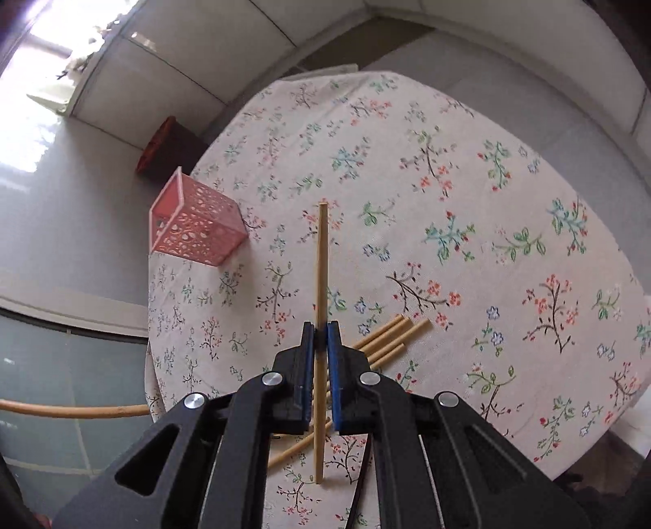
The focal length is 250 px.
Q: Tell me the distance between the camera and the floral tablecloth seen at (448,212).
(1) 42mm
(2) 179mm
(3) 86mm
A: (2) 179mm
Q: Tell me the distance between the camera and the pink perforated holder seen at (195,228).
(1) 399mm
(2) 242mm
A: (2) 242mm
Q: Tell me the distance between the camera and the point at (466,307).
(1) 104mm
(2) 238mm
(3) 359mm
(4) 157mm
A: (4) 157mm
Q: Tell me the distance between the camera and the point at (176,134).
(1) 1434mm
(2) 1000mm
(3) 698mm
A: (3) 698mm
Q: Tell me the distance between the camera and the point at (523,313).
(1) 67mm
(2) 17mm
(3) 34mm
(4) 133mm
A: (4) 133mm
